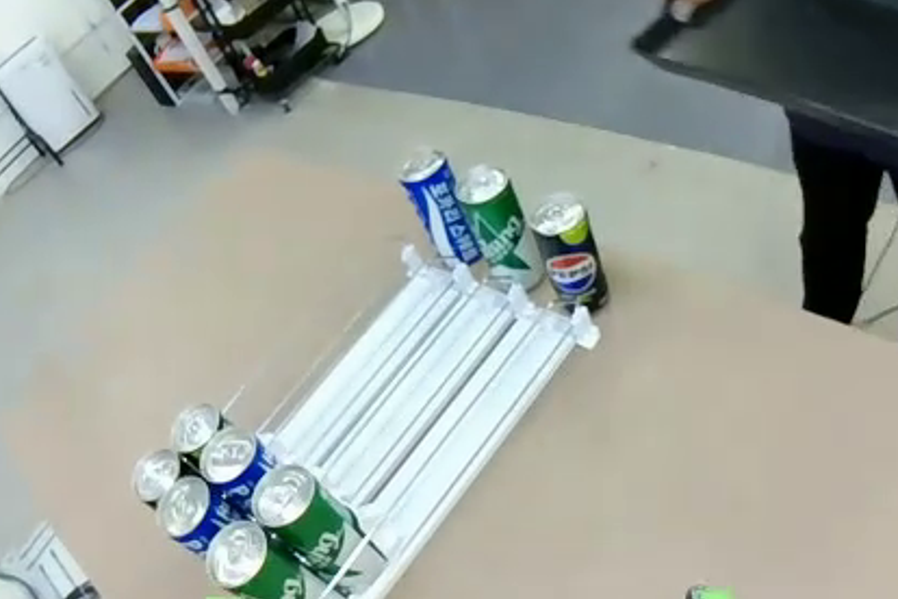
**Question:** How far is the green can at 293,506 from the Pepsi can at 562,233?
**Answer:** 0.319 m

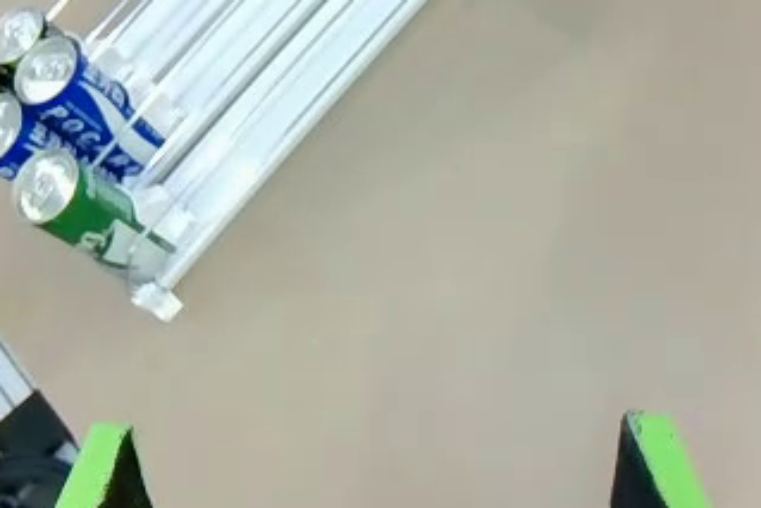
**Question:** How far is the green can at 60,196 from the Pepsi can at 77,101?
**Answer:** 0.085 m

